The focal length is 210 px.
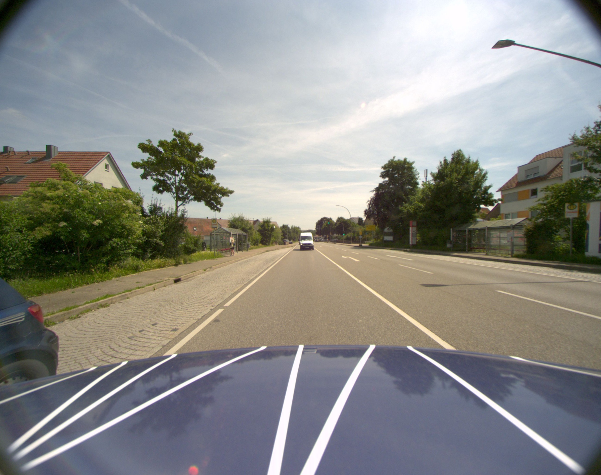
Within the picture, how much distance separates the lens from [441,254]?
19.1 meters

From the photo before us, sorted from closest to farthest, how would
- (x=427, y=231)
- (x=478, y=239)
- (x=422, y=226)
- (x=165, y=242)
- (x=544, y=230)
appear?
(x=165, y=242) → (x=544, y=230) → (x=478, y=239) → (x=427, y=231) → (x=422, y=226)

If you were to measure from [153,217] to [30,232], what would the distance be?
5.18 meters

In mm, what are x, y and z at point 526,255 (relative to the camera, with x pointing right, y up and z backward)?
(14755, -1037, -13837)

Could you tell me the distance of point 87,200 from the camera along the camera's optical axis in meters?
7.22

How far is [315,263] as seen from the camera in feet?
48.1

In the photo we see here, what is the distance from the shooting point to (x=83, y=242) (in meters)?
7.06

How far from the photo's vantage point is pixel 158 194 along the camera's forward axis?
13229 millimetres

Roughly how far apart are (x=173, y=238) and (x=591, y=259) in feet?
71.9

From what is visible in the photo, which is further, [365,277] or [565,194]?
[565,194]

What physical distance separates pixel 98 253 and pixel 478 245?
2883 centimetres

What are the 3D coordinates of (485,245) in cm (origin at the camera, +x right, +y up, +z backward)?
(1678, -54, -1927)

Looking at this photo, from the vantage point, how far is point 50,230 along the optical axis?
21.2ft

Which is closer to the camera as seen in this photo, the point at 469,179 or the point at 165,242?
the point at 165,242

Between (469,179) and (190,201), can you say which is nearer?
(190,201)

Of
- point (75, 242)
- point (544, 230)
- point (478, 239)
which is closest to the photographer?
point (75, 242)

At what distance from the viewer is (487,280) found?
7847 mm

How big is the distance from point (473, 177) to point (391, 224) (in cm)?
1193

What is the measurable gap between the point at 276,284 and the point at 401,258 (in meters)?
12.6

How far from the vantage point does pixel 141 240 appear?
11.0m

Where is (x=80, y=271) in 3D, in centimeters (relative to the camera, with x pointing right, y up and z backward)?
(-757, -109, -721)

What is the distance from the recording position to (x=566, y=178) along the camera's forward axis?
23528mm

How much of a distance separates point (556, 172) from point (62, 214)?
4315 centimetres
